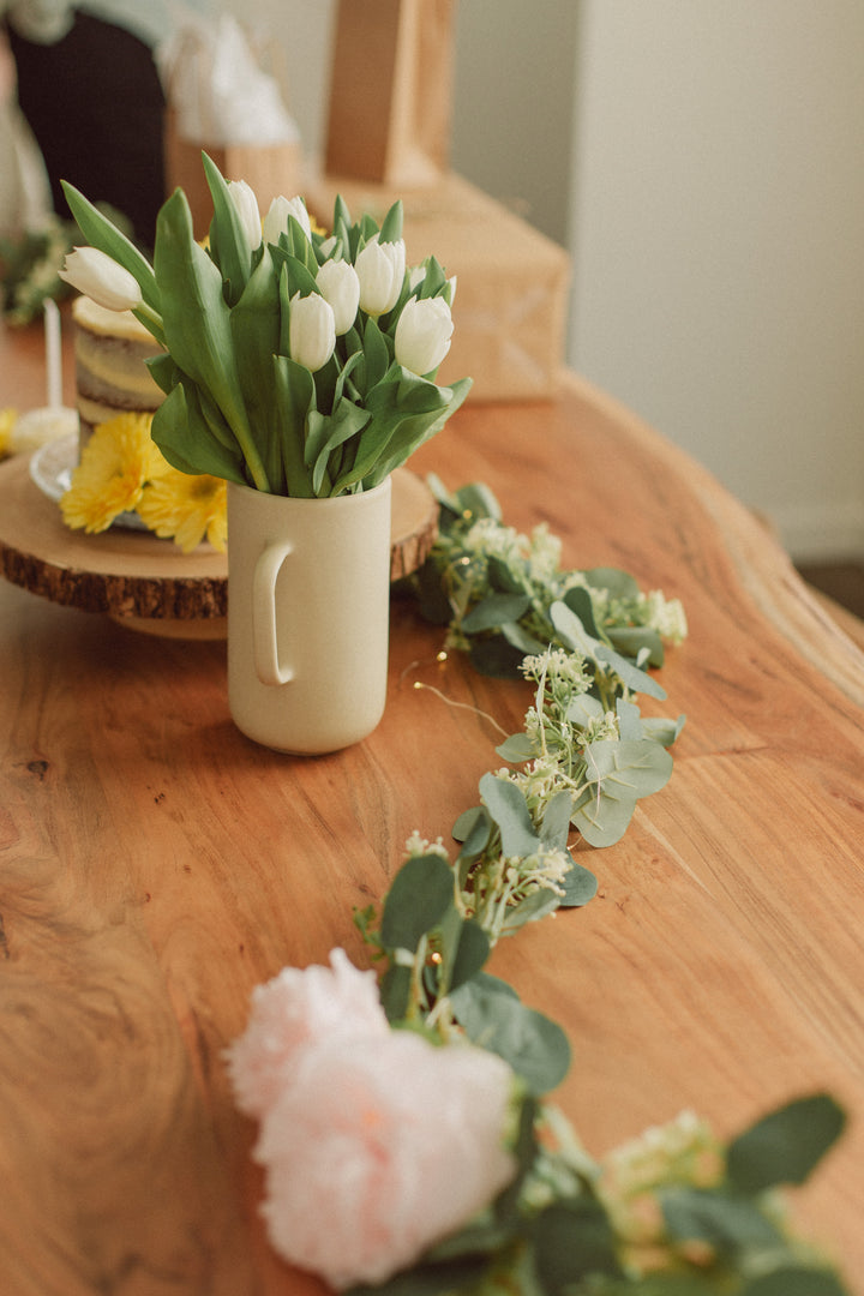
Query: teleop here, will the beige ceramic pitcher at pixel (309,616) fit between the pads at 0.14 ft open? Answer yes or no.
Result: no
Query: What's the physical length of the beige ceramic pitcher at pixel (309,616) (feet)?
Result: about 0.5 ft
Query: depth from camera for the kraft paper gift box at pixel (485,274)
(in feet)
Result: about 6.4 ft
